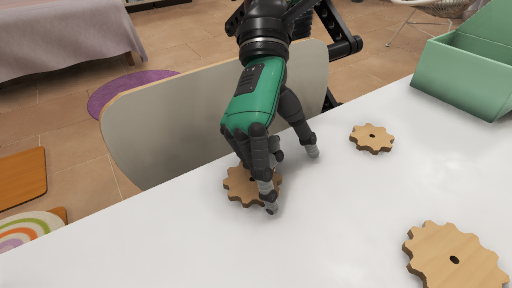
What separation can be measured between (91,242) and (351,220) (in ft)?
0.900

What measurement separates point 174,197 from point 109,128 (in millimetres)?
133

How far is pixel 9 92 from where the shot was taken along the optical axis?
1.988 metres

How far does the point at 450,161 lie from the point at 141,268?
0.388 m

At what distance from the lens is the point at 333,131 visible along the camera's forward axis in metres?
0.405

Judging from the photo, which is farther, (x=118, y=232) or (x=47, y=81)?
(x=47, y=81)

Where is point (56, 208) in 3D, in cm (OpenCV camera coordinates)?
(-88.1, 28.5, 119.3)

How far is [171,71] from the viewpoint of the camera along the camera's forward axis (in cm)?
216.7

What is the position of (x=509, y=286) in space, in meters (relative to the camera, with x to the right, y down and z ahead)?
(0.224, 0.126, 0.239)

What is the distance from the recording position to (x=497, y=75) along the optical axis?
381 millimetres

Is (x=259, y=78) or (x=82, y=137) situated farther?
(x=82, y=137)

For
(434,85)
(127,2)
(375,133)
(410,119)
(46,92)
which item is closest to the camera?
(375,133)

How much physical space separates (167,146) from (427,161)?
1.209ft

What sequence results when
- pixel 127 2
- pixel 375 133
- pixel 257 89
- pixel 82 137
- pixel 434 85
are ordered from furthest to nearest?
pixel 127 2 → pixel 82 137 → pixel 434 85 → pixel 375 133 → pixel 257 89

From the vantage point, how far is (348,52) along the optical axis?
79.1cm

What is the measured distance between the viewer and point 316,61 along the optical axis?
50.9 cm

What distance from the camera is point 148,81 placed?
6.733ft

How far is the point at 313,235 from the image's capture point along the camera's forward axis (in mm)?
280

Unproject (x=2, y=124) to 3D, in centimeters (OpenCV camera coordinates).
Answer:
(-158.8, -12.2, 169.2)

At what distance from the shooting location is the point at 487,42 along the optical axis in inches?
17.22

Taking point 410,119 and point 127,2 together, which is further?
point 127,2

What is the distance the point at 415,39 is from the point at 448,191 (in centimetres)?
278.6

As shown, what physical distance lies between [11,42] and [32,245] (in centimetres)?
210.8
